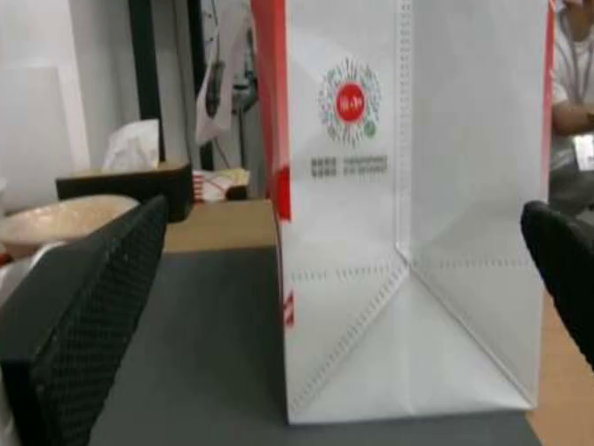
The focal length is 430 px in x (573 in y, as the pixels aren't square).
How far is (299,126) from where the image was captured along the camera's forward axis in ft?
0.960

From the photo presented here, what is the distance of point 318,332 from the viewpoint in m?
0.323

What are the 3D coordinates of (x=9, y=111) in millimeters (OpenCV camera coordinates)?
(-552, -161, 828)

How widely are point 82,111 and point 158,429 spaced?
26.03 inches

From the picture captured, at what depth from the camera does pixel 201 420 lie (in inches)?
13.80

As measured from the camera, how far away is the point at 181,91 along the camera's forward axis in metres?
1.429

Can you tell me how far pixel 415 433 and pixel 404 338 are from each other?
5.0 centimetres

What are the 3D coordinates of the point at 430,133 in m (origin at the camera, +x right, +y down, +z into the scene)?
(0.093, -0.047, 0.298)

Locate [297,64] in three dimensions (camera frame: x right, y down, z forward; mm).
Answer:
(0, -79, 284)

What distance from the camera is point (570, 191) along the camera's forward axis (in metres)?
1.668

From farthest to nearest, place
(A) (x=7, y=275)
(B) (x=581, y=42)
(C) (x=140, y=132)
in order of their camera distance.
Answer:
(B) (x=581, y=42), (C) (x=140, y=132), (A) (x=7, y=275)

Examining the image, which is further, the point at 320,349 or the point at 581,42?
the point at 581,42

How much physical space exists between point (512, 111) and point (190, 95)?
1306mm

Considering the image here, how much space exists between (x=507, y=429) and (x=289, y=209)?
195mm

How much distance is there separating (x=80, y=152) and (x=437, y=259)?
30.34 inches

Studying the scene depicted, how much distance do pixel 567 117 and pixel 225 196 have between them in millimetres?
1296

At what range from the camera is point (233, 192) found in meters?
1.373

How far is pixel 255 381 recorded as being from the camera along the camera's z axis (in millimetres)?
388

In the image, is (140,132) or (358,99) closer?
(358,99)

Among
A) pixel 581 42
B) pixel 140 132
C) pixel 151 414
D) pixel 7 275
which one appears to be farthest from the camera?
pixel 581 42

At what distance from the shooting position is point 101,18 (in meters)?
0.928

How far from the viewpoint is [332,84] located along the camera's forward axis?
0.949ft

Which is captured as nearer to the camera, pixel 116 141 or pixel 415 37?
pixel 415 37
